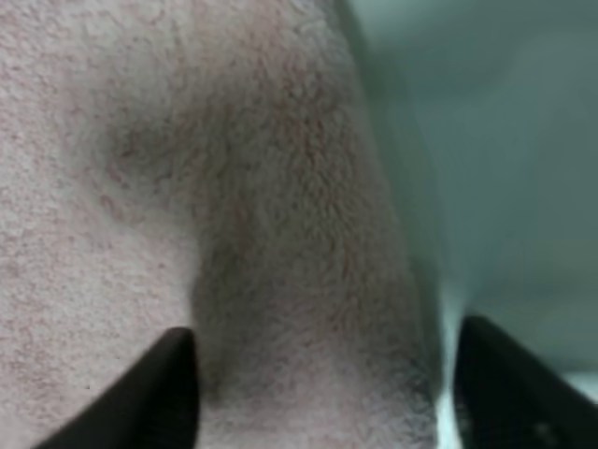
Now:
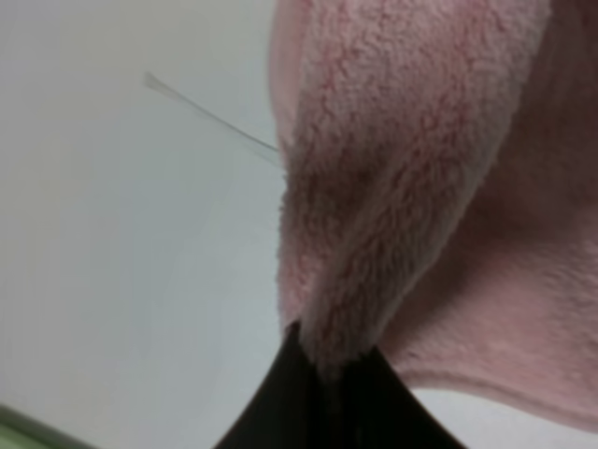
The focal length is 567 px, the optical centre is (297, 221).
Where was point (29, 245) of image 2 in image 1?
out of view
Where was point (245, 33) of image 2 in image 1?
out of view
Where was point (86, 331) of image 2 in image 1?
out of view
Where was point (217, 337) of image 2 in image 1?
out of view
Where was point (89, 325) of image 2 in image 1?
out of view
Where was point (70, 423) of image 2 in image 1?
out of view
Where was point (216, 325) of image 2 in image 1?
out of view
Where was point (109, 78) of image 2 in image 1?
out of view
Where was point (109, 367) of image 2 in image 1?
out of view
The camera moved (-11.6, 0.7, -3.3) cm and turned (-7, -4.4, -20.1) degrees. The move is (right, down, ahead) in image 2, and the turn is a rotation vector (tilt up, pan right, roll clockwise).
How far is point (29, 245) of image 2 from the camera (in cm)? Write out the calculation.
Same point in image 1: out of view, so can't triangulate
Depth by eye ≈ 29.8 cm
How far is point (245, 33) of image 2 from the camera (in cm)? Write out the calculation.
Same point in image 1: out of view, so can't triangulate
Depth by eye ≈ 20.2 cm
